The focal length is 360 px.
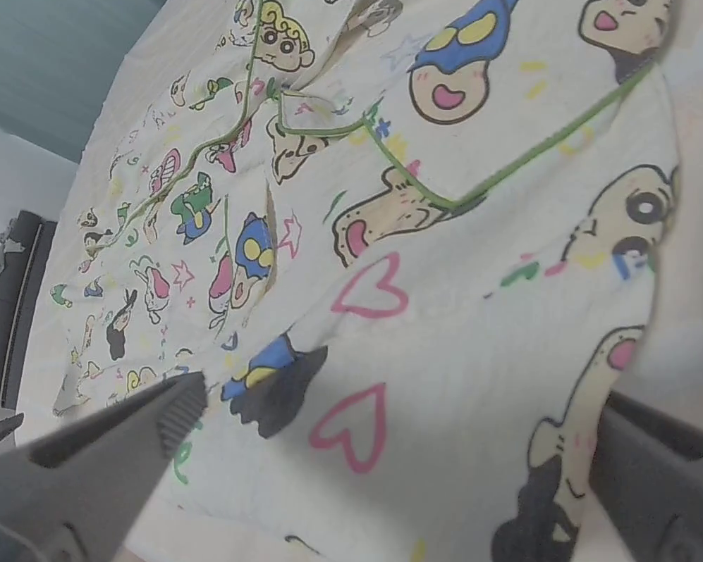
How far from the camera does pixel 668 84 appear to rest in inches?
3.05

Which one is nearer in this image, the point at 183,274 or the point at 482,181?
the point at 482,181

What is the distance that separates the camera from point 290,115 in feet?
0.53

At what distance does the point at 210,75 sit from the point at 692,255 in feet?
1.07

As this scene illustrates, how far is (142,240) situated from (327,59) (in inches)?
8.42

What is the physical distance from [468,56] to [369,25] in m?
0.10

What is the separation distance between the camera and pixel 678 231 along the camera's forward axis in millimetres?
74

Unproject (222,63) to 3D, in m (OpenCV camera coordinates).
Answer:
(-0.107, -0.171, 0.250)

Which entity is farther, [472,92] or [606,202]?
[472,92]

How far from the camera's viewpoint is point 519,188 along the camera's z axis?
0.09 meters

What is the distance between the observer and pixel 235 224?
198 millimetres

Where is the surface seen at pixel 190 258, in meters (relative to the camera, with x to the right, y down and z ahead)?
(-0.101, -0.011, 0.220)

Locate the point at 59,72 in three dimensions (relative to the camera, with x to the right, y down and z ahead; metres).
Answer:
(-1.581, -1.008, 1.398)

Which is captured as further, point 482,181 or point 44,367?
point 44,367

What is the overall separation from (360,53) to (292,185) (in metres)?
0.08

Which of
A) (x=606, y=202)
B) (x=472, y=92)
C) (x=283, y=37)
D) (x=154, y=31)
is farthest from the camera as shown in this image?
(x=154, y=31)

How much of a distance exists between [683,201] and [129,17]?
6.496ft

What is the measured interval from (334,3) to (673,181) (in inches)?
7.30

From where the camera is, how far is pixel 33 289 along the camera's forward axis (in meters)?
1.78

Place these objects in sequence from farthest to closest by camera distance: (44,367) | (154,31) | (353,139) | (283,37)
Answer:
(154,31) → (44,367) → (283,37) → (353,139)

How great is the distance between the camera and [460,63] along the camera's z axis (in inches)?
4.16

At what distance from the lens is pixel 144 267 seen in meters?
0.26

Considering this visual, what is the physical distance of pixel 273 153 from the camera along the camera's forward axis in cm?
17.8
